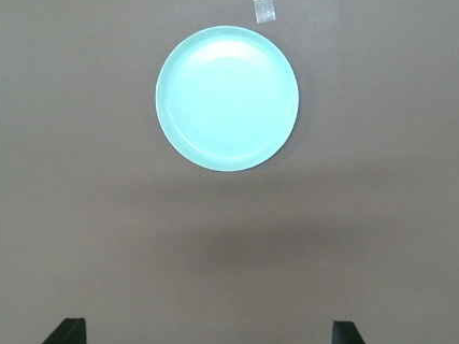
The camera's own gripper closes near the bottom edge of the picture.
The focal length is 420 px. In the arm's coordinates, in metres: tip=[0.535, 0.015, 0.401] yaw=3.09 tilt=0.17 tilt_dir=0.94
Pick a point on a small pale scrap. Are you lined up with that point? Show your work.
Small pale scrap: at (266, 14)
Spot straight below the gripper: (256, 150)
Gap right in the picture ~ 0.012 m
Gap up in the picture ~ 0.172 m
Picture right, in the arm's axes = (cos(yaw), sin(yaw)) = (cos(3.09), sin(3.09)) = (-0.999, 0.052)
Picture up, in the arm's axes = (-sin(yaw), cos(yaw)) = (-0.052, -0.999)
Move = gap right * picture right + gap up * picture up = 0.012 * (-0.999, 0.052) + 0.172 * (-0.052, -0.999) = (-0.021, -0.171) m
Target = tip + move = (0.535, 0.015) + (-0.021, -0.171) = (0.514, -0.156) m
Distance to move = sqrt((-0.021)**2 + (-0.171)**2) = 0.172 m
Lined up (within 0.02 m)? 0.172 >= 0.02, so no
